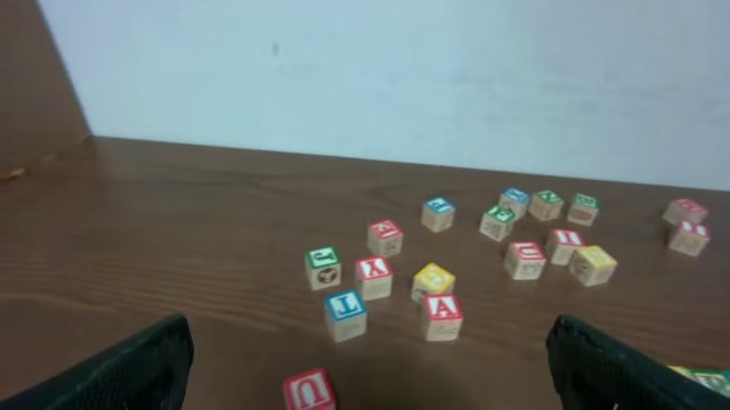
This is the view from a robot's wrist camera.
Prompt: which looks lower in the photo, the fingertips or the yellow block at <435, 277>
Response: the fingertips

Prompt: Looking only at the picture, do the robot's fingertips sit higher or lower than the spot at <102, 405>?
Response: higher

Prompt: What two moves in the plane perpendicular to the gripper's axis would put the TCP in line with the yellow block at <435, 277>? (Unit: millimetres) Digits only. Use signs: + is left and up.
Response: -67, -153

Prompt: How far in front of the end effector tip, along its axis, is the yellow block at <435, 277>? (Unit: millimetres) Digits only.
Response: 227

